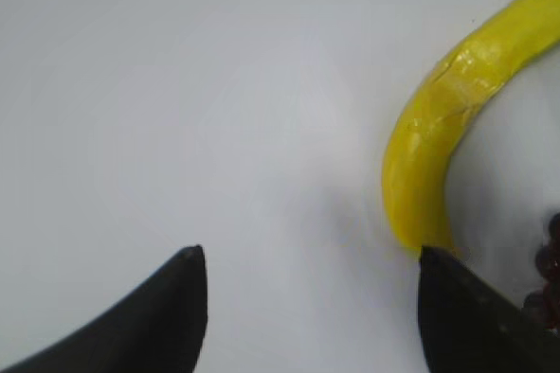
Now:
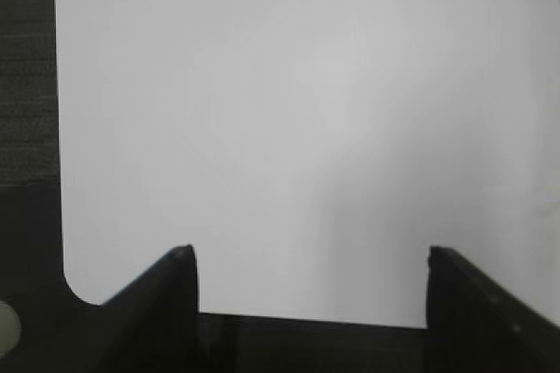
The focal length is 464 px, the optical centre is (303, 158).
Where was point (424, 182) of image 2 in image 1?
out of view
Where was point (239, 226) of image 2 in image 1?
out of view
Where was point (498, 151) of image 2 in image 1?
out of view
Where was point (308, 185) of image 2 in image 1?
out of view
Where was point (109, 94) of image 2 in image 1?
out of view
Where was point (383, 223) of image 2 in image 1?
out of view
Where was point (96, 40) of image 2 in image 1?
out of view
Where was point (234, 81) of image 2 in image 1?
out of view
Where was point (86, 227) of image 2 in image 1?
out of view
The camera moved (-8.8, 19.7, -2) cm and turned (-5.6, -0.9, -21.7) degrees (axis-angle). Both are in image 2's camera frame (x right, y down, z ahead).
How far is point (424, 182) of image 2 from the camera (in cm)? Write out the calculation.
Same point in image 1: out of view, so can't triangulate
Estimated depth ≈ 31.8 cm
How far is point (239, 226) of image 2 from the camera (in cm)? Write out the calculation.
Same point in image 1: out of view, so can't triangulate
Estimated depth ≈ 34.3 cm
